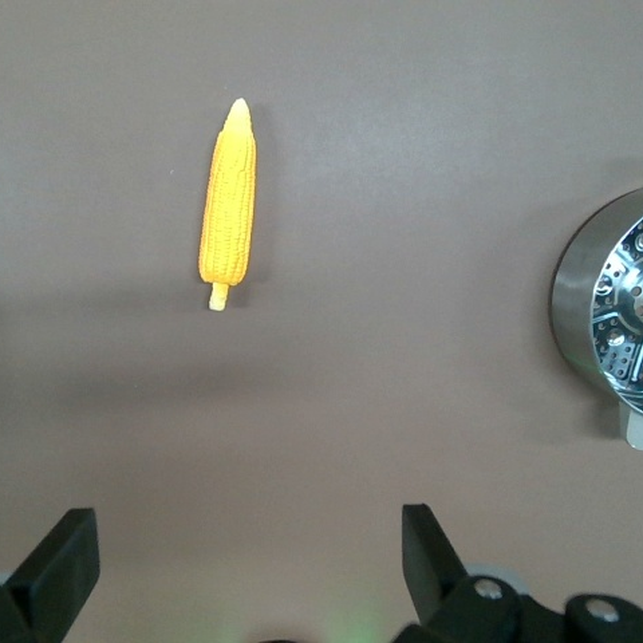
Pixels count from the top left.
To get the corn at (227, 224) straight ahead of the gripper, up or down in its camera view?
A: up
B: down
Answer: A: up
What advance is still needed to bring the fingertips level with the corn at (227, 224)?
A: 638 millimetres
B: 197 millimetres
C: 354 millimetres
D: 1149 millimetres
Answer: C: 354 millimetres
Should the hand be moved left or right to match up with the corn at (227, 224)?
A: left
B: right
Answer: A: left
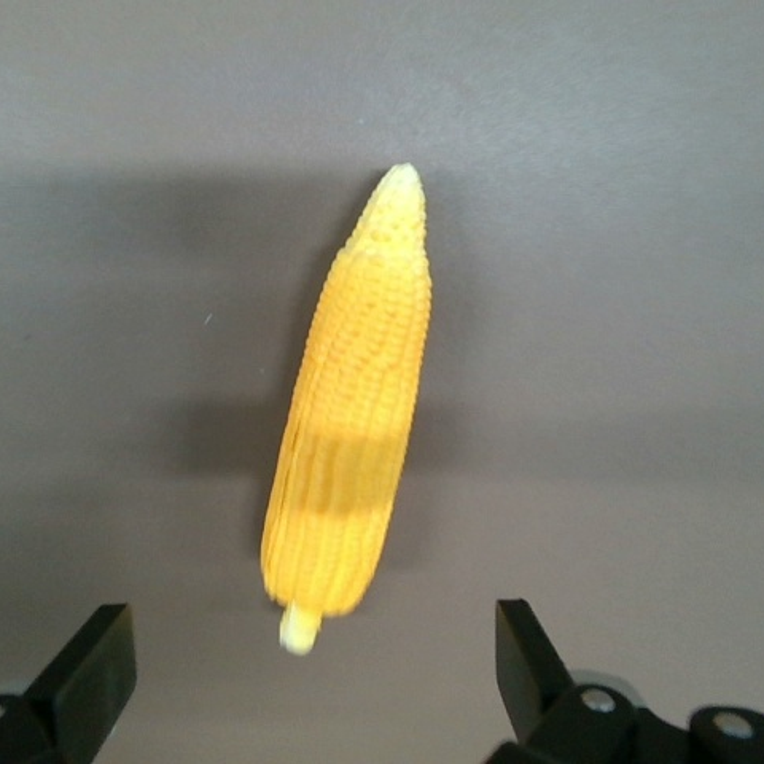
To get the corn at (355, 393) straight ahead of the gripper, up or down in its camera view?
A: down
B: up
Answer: B: up
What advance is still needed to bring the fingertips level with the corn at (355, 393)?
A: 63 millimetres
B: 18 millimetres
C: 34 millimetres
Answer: A: 63 millimetres
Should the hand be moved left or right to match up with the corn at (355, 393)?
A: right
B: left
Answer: A: right
